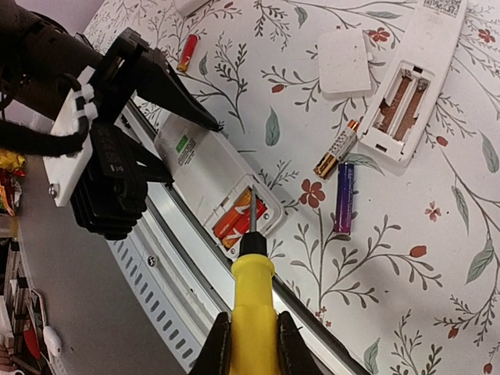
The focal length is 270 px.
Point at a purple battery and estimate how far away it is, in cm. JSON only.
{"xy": [346, 168], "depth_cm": 15.7}
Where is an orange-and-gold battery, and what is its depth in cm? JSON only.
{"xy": [240, 207], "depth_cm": 18.0}
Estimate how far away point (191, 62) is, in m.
0.250
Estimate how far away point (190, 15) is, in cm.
26.7
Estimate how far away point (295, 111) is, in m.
0.188
